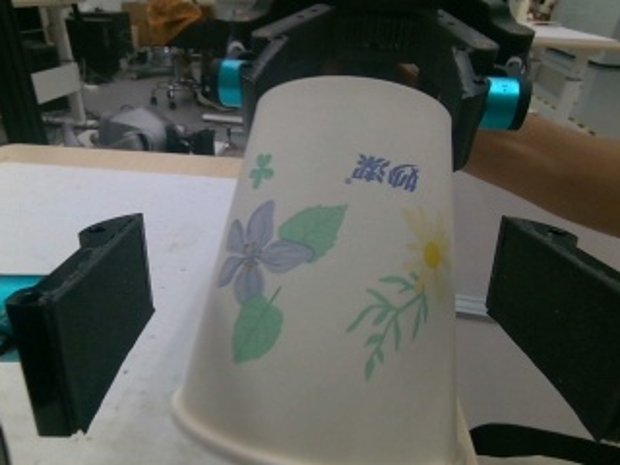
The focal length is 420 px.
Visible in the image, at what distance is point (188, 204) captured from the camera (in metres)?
0.46

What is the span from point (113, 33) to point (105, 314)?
3797mm

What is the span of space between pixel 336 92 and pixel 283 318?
5.7cm

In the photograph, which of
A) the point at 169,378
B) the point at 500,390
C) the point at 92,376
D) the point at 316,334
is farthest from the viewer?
the point at 500,390

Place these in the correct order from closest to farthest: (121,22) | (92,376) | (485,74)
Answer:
(92,376) < (485,74) < (121,22)

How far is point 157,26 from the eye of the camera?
278.3 centimetres

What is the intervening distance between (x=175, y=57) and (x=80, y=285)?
143.59 inches

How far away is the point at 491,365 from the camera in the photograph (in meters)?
1.13

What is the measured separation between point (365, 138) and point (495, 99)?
5.4 cm

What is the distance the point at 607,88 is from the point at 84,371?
4.81 metres

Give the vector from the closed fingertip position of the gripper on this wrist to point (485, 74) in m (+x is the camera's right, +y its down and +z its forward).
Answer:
(0.056, -0.059, 0.027)

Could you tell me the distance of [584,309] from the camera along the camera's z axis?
0.08 metres

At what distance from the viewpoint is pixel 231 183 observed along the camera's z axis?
0.52 meters

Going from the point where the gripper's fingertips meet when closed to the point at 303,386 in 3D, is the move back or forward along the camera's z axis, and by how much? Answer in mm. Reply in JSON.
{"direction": "back", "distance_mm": 24}

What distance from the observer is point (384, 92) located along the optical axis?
10.5 centimetres

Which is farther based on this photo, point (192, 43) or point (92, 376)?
point (192, 43)

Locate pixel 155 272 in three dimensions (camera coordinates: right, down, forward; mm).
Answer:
(-132, 34, 352)

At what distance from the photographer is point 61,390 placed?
6.2cm

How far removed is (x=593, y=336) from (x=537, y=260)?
0.02 m

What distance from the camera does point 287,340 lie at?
93 millimetres

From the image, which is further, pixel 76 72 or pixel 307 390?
pixel 76 72

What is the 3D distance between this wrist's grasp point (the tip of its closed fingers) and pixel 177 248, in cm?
29.7

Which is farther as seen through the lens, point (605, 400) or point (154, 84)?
point (154, 84)

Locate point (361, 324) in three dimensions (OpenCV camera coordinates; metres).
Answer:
(0.011, 0.020, 0.094)

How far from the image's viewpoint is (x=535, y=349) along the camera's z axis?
0.09m

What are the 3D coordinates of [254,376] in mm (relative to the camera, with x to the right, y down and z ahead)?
(-12, 32, 93)

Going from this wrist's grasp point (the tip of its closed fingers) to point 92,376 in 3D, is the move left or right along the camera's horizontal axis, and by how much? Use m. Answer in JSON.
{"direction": "left", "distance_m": 0.040}
